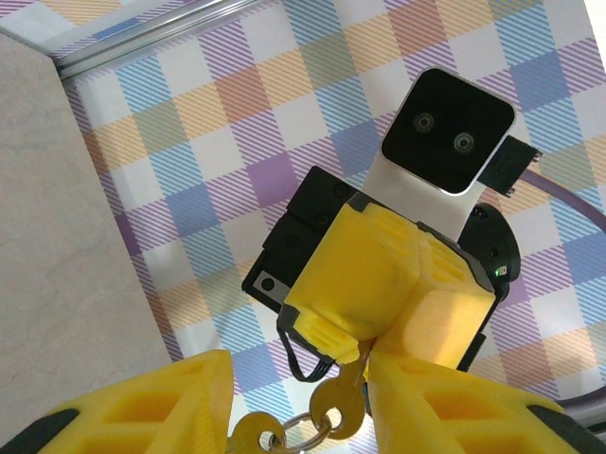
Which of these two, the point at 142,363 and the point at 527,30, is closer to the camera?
the point at 142,363

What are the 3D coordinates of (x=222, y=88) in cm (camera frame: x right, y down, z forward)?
(-14.7, -27.2, 72.0)

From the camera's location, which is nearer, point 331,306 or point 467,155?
point 331,306

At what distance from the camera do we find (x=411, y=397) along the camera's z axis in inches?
2.61

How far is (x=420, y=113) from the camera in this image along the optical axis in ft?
0.504

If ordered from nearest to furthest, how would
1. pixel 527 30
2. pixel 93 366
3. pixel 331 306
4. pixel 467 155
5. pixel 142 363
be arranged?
pixel 331 306 → pixel 467 155 → pixel 93 366 → pixel 142 363 → pixel 527 30

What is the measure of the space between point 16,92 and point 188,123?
0.275 metres

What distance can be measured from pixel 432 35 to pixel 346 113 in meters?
0.213

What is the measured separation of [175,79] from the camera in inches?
28.43

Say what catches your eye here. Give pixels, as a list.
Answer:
- small gold key (332, 416)
- ring (295, 438)

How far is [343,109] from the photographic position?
2.343ft

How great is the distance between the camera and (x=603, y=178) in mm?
697

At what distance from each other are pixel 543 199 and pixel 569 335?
0.279 metres

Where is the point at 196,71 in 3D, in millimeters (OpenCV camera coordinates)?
(-197, -305, 719)

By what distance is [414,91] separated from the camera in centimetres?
15.2

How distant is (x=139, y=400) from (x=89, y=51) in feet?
2.634

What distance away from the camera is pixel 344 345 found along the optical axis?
95 mm

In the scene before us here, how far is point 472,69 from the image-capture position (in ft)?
2.276
